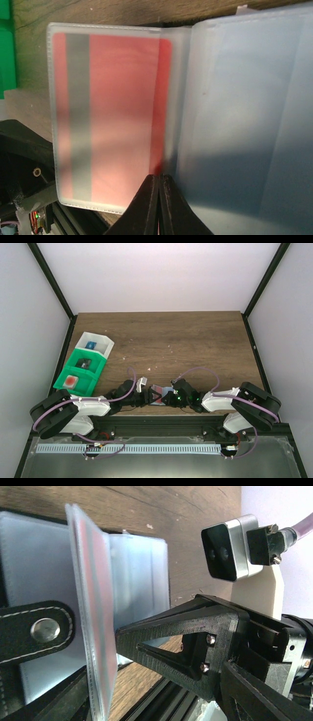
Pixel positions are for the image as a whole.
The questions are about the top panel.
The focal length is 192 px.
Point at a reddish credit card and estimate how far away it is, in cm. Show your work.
Pixel: (123, 122)
Endpoints: (103, 203), (112, 36)
Size in pixels = √((112 − 103)² + (203 − 36)²) = 167 px
Actual size ≈ 8.8 cm
Depth = focal length × actual size / size in pixels = 192 × 8.8 / 167 = 10.1 cm
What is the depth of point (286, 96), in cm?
5.3
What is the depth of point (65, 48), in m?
0.09
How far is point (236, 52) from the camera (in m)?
0.06
